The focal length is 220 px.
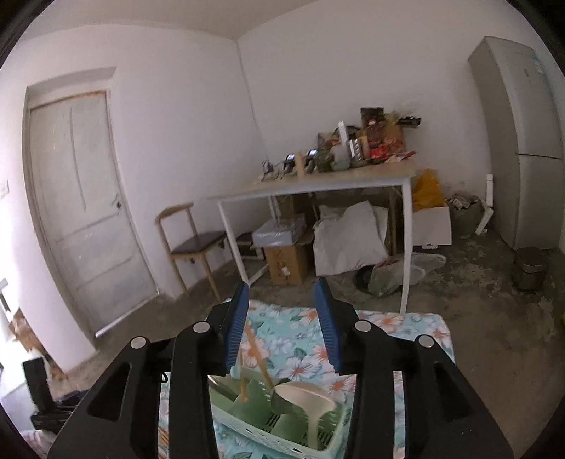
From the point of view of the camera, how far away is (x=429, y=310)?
0.904 meters

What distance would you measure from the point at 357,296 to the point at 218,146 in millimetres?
1875

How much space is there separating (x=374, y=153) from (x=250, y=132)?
1.706 m

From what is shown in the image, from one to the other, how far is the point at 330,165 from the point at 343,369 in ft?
4.134

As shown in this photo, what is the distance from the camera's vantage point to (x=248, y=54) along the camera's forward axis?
213.0cm

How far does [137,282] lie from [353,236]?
1.807 metres

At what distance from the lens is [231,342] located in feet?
0.240

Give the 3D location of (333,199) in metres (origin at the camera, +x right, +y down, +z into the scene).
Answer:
(0.451, -0.263, 1.874)

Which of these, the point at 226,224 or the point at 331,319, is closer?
the point at 331,319

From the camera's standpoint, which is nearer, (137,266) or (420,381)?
(420,381)

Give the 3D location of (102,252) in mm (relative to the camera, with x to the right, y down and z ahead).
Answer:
(-1451, 181, 1305)

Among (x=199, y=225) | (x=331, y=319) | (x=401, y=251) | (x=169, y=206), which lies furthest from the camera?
(x=199, y=225)

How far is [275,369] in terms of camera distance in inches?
13.05

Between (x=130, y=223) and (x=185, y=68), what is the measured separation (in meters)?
1.655

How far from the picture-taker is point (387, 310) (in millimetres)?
1011

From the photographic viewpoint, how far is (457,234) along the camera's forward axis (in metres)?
1.386

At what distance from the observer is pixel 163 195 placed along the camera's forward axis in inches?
63.73

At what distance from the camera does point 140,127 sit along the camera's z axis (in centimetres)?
140.3

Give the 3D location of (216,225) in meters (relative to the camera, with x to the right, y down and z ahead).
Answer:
(-0.631, -0.042, 2.033)

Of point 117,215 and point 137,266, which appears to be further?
point 137,266

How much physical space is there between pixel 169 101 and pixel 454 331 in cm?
267.6

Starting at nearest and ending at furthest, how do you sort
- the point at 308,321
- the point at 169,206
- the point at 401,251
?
the point at 308,321 → the point at 401,251 → the point at 169,206

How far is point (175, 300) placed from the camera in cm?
157.8
